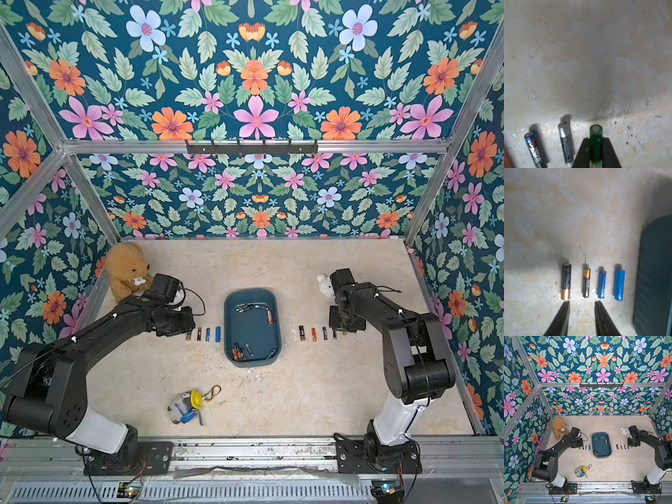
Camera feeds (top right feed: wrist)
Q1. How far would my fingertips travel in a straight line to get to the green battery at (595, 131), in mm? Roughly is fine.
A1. 21 millimeters.

